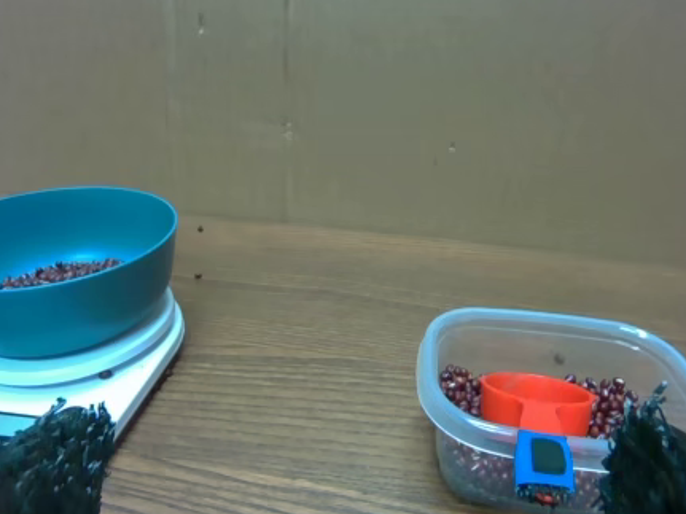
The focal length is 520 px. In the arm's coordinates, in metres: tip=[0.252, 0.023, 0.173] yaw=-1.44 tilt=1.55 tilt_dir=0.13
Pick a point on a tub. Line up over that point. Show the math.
Tub: pixel (465, 438)
Going straight down, the gripper lands: below the image
Error right in the image ≈ 0.055 m
Error up in the image ≈ 0.115 m
Image right, in the arm's axes = (cos(yaw), sin(yaw)) = (cos(-1.44), sin(-1.44)) = (0.130, -0.991)
Image up, in the arm's axes = (-sin(yaw), cos(yaw)) = (0.991, 0.130)
Move = error right * image right + error up * image up = 0.055 * (0.130, -0.991) + 0.115 * (0.991, 0.130) = (0.121, -0.040) m
Goal = tip + move = (0.252, 0.023) + (0.121, -0.040) = (0.373, -0.017) m
Distance to move = sqrt(0.121^2 + (-0.040)^2) = 0.127 m
Lined up already (within 0.02 m)? 0.127 >= 0.02, so no
